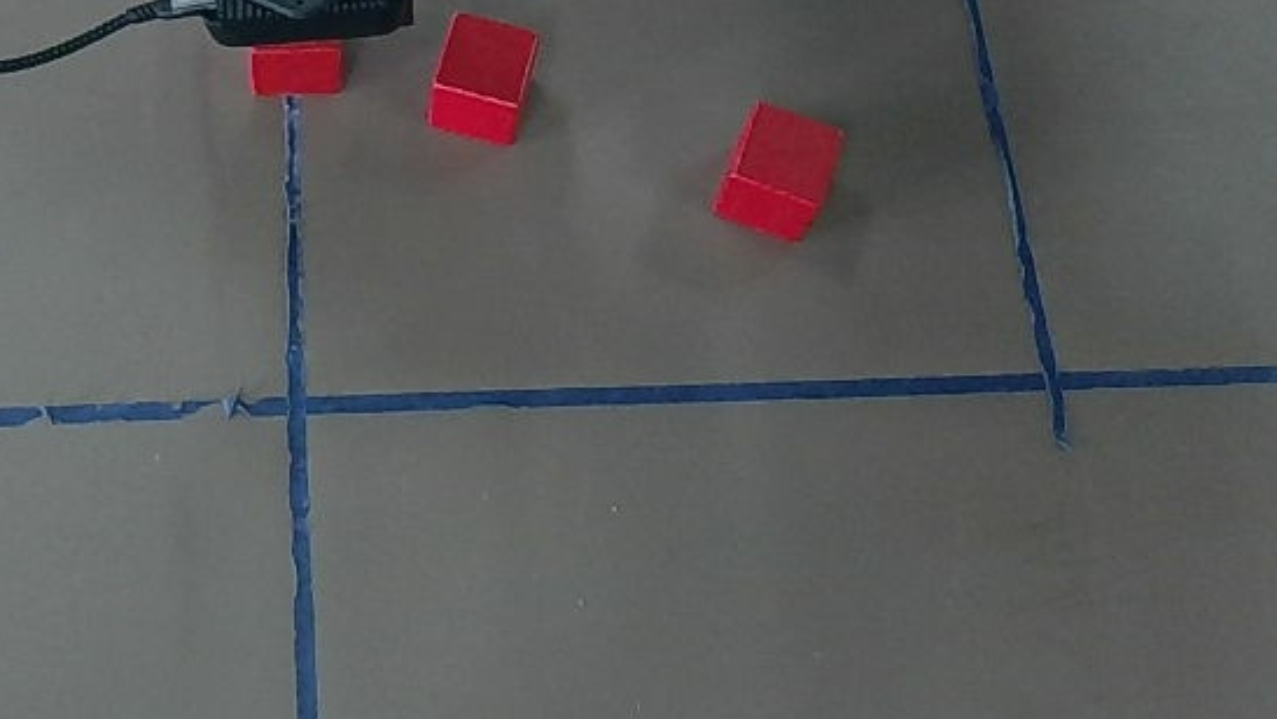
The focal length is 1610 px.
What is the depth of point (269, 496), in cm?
81.6
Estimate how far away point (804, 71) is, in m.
0.927
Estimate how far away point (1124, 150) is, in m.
0.920
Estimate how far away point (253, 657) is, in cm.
78.3
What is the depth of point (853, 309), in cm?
87.3
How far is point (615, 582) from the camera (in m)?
0.807
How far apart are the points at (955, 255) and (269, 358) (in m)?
0.381
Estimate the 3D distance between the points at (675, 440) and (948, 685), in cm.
17.6
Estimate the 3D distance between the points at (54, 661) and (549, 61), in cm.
41.8
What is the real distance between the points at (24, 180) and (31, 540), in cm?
19.7
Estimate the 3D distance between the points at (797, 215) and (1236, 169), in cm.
27.2
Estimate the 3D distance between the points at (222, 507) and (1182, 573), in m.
0.487
